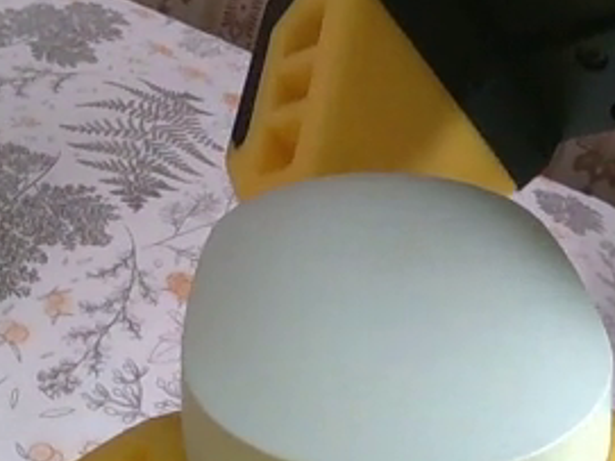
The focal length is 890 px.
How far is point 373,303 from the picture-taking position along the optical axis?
0.08 metres

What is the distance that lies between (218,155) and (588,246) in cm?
28.4

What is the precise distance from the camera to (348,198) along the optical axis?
0.09 meters

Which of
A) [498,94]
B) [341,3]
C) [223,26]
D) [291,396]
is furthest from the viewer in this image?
[223,26]

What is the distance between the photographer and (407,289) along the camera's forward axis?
7.9 centimetres

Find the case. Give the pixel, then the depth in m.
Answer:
[391, 384], 0.071 m

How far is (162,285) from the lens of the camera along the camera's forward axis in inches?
18.56

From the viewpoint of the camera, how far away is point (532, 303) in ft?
0.26

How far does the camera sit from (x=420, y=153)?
0.517 ft

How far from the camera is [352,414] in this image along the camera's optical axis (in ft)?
0.23

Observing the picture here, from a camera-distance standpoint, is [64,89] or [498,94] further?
[64,89]

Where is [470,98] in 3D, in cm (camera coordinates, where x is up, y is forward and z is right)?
(2.6, 16.9, 3.2)

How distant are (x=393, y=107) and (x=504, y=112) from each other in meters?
0.03

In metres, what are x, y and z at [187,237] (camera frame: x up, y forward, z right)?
(-0.003, 0.510, -0.067)

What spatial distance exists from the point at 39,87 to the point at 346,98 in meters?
0.48

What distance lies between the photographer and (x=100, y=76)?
0.62m

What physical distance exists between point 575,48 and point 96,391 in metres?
0.30

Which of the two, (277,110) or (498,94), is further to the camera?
(498,94)
